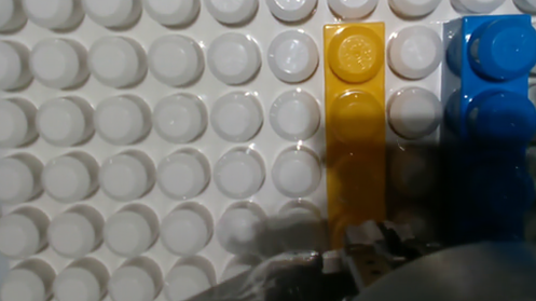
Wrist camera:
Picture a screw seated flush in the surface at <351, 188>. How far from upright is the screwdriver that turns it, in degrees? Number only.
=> 5
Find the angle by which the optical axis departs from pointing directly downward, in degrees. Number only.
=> 16
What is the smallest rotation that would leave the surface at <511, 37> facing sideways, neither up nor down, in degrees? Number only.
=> 83
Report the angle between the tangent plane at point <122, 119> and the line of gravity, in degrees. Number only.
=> 81
